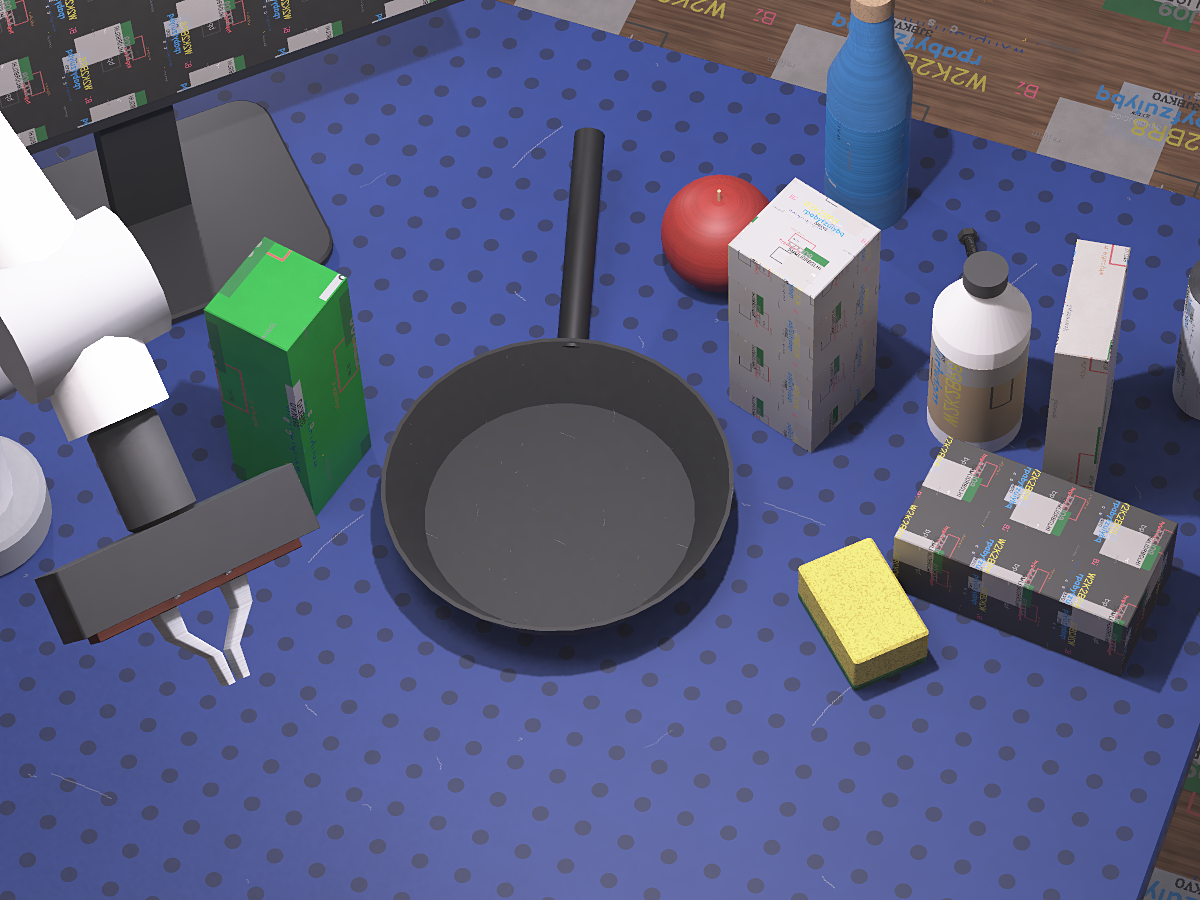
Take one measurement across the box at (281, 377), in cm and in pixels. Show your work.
Physical size ~ 9.6 cm
Opposite edges: (219, 386), (359, 366)
Size in pixels = sqrt((359 - 219)**2 + (386 - 366)**2) = 141 px
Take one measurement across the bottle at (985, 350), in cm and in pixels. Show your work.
Physical size ~ 6.5 cm
Opposite edges: (931, 346), (1027, 354)
Size in pixels = sqrt((1027 - 931)**2 + (354 - 346)**2) = 96 px
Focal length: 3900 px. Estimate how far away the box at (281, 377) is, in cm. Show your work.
Distance = focal length * physical size / size in pixels = 3900 * 9.6 / 141 = 265.5 cm
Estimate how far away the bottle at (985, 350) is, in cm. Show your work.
Distance = focal length * physical size / size in pixels = 3900 * 6.5 / 96 = 264.1 cm
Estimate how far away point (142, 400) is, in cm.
216.6
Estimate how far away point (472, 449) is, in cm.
271.0
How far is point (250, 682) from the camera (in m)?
2.614
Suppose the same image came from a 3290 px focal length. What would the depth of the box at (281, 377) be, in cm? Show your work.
Distance = focal length * physical size / size in pixels = 3290 * 9.6 / 141 = 224.0 cm
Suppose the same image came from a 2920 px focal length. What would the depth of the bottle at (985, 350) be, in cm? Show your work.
Distance = focal length * physical size / size in pixels = 2920 * 6.5 / 96 = 197.7 cm
